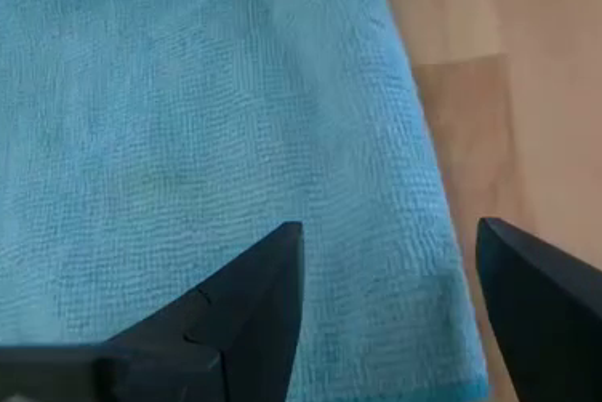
Query: How far should the fingers shift up or down, in the wrist frame, to be in line with the blue towel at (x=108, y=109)?
Result: Up: 0.015 meters.
Query: Lateral offset, tool tip to the blue towel?
Result: Left: 0.080 meters.
Query: How far in front of the tool tip does the blue towel sit along the tool axis, ignoring sideways offset?
Result: About 0.053 meters.
